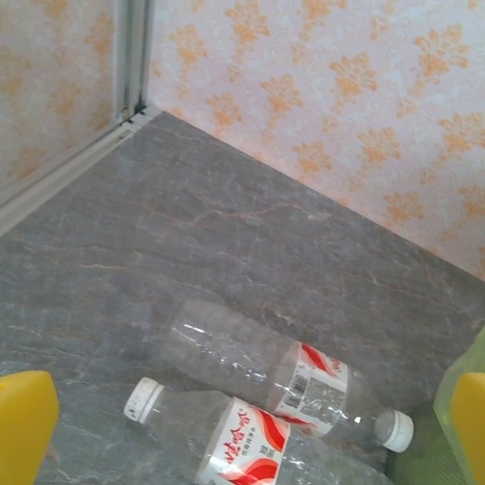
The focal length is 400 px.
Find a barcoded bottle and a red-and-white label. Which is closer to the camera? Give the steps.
Barcoded bottle: at (214, 344), depth ≈ 32.6 cm
Red-and-white label: at (246, 451), depth ≈ 28.1 cm
Compare the depths: 28.1 < 32.6
Closer to the camera: red-and-white label
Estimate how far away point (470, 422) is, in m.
0.087
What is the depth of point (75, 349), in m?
0.350
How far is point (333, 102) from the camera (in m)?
0.495
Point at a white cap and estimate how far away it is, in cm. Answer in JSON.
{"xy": [144, 396], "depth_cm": 29.7}
